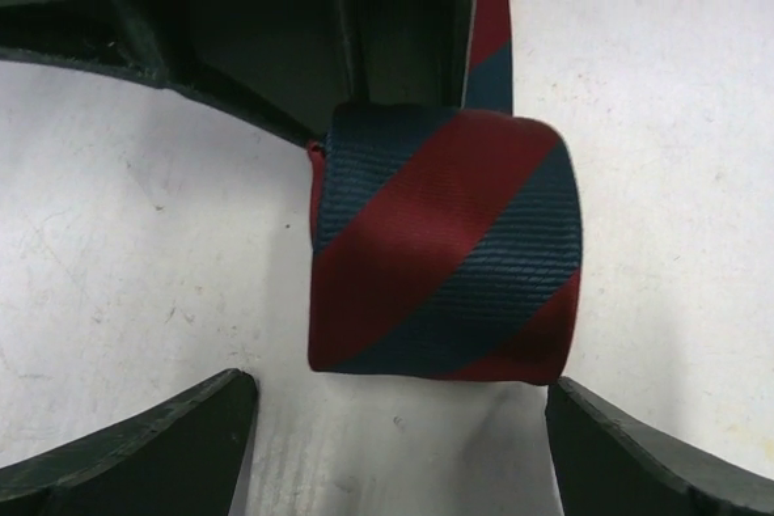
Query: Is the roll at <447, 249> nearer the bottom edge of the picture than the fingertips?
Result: no
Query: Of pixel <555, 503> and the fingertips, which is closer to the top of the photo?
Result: the fingertips
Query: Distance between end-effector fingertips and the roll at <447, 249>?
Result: 5.8 centimetres
